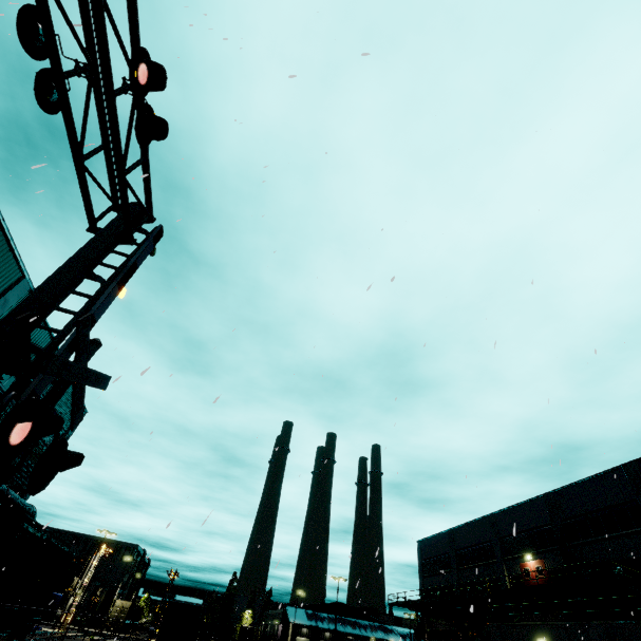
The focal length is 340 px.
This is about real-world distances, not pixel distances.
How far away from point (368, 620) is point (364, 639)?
3.18m

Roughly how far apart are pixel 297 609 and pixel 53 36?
306 feet

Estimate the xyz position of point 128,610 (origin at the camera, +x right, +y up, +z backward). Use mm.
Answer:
(-33906, -51267, -60506)

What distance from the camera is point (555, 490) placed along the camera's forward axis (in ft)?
98.7

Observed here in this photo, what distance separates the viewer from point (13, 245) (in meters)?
17.5

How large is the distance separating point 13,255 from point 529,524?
4467 centimetres

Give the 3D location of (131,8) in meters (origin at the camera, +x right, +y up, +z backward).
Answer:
(-2.96, 4.89, -5.30)

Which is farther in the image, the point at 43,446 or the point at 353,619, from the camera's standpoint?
the point at 353,619

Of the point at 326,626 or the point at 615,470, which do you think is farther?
the point at 326,626

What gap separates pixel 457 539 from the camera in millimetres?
40591

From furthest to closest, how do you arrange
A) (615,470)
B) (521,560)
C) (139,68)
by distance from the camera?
(521,560) > (615,470) > (139,68)

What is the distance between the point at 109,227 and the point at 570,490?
37.7 metres

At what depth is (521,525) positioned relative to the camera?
107 ft

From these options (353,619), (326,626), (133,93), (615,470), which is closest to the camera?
(133,93)

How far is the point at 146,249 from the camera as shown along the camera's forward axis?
618 cm

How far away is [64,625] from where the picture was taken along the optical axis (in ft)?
135

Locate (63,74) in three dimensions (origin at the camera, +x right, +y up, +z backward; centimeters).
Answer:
(-404, 388, -534)

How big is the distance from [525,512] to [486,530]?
6157 millimetres

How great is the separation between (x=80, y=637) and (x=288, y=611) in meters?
46.7

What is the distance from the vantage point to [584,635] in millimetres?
17727

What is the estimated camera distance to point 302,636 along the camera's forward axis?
69893mm

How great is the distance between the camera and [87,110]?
612 centimetres

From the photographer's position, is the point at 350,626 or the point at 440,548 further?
the point at 350,626
